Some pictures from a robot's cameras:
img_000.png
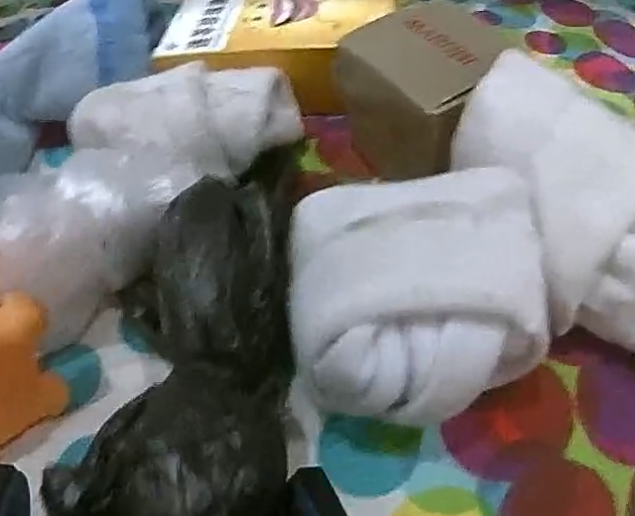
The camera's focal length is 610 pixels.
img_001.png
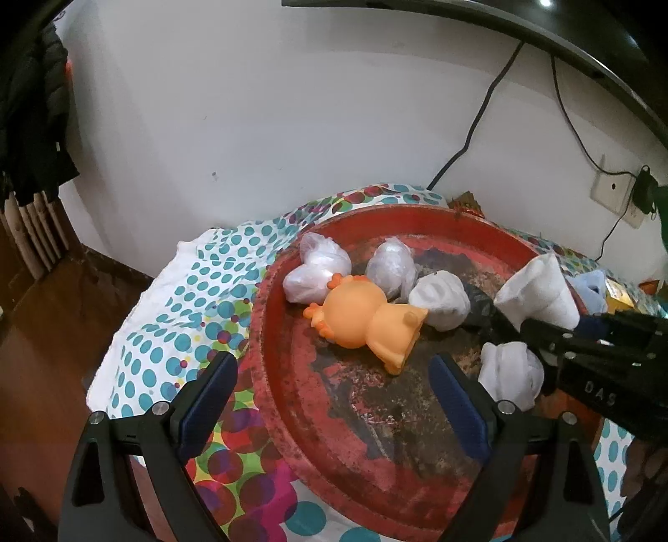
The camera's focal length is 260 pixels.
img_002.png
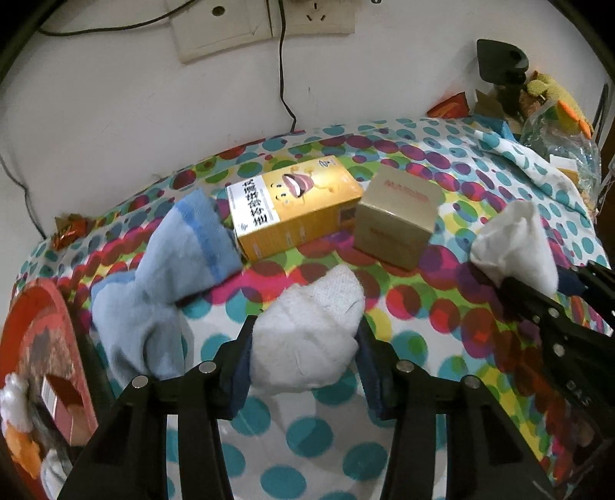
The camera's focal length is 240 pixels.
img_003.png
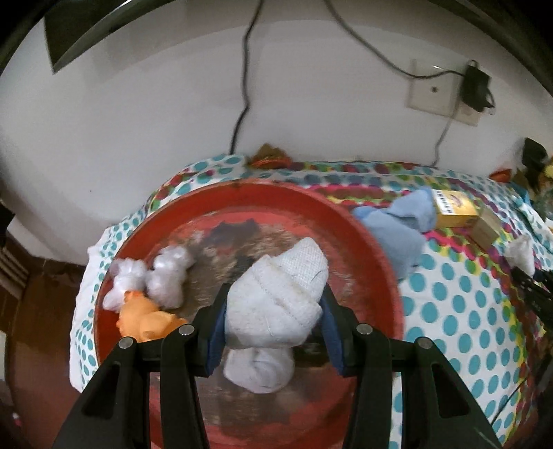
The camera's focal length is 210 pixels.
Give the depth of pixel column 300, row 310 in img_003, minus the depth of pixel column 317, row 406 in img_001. -3 inches
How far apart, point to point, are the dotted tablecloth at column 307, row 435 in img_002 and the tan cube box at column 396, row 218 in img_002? 5 inches
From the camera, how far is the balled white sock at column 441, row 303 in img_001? 7 inches
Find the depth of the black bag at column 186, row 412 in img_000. 4 inches
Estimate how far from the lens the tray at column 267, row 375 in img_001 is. 6 inches
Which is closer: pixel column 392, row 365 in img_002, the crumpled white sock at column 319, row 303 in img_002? pixel column 392, row 365 in img_002
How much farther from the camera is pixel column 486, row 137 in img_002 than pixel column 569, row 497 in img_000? 3 inches
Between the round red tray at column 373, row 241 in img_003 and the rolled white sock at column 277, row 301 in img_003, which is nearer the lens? the rolled white sock
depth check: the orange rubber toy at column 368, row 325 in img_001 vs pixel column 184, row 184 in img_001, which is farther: pixel column 184, row 184 in img_001
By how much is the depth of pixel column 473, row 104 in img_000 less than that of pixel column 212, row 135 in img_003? 7 inches
